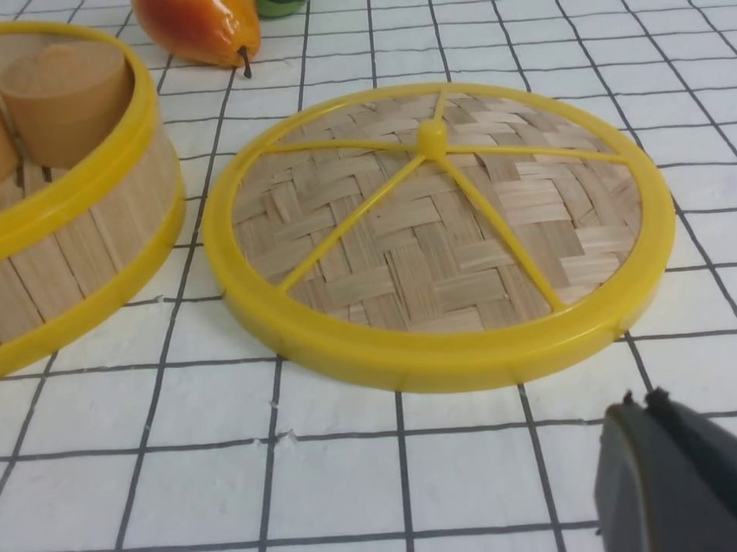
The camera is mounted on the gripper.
### Depth reading at the woven lid near [438, 231] (m)?
0.29

### what is distance of point [627, 478] to the camera
[m]
0.09

### I'd like the distance from the camera to point [539, 514]. [m]
0.23

### Camera distance of point [471, 205] (m)?
0.30

### Looking at this photo, what's the depth of point [570, 240] (m)?
0.29

### Please compute the straight-line distance between point [609, 501] and the woven lid near [438, 231]. [m]
0.20

### Farther one, point [547, 41] or point [449, 389]?
point [547, 41]

